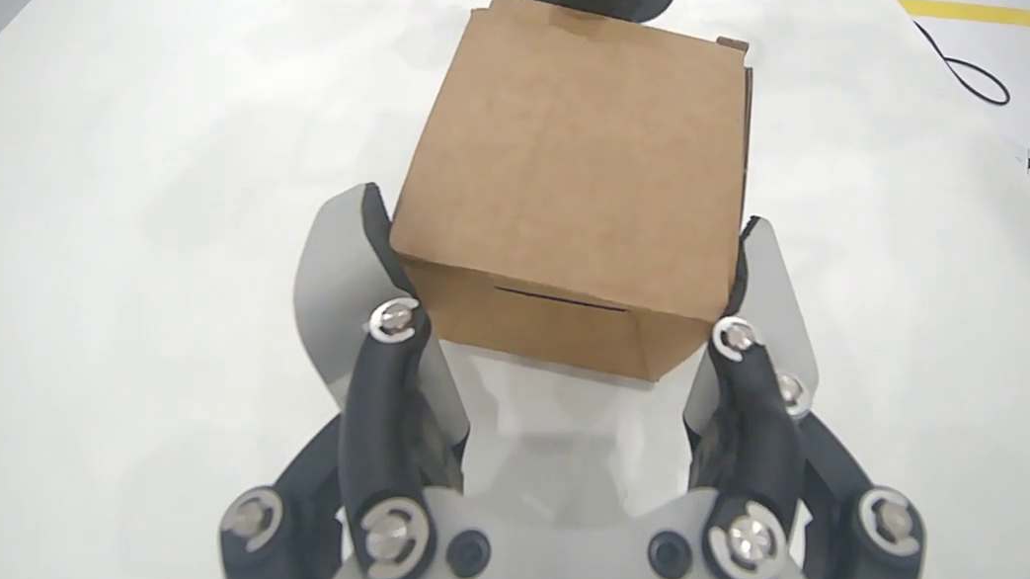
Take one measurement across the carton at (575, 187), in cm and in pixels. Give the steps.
True size ~ 8.0 cm
Opposite edges: (416, 150), (741, 226)
Size in pixels = sqrt((741 - 416)**2 + (226 - 150)**2) = 334 px
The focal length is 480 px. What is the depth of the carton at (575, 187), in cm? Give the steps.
Depth = focal length * true size / size in pixels = 480 * 8.0 / 334 = 11.5 cm
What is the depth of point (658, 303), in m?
0.100
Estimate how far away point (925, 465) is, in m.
0.164
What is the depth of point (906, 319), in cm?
19.9
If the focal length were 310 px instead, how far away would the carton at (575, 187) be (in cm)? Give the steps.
Depth = focal length * true size / size in pixels = 310 * 8.0 / 334 = 7.4 cm
